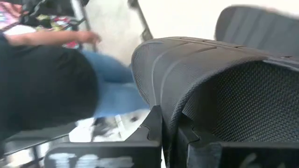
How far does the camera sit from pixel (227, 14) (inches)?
around 12.3 inches
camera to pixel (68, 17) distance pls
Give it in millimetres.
around 2276 millimetres
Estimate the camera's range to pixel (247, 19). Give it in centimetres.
around 27.5 centimetres
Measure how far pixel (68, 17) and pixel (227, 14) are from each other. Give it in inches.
around 101.0 inches
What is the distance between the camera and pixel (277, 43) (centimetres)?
around 23.8 centimetres
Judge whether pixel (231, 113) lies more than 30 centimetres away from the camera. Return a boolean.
false
